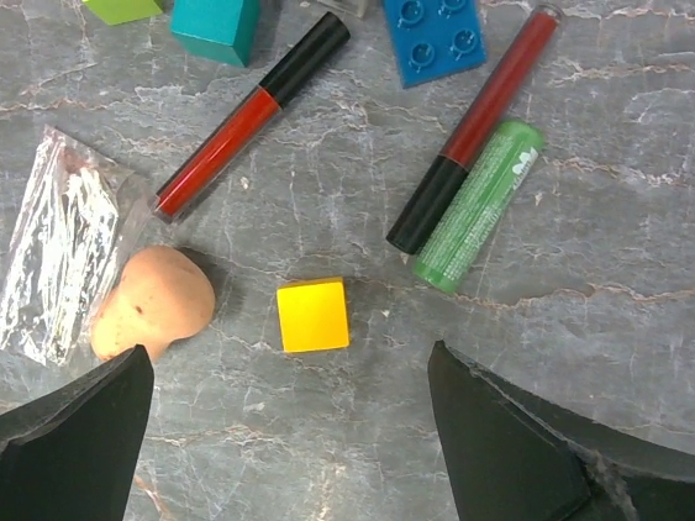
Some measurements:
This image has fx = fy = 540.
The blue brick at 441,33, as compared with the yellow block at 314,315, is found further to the right in the image.
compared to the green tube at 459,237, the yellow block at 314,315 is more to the left in this shot.
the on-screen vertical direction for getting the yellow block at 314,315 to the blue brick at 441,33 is up
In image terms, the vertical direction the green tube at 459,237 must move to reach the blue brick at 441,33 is up.
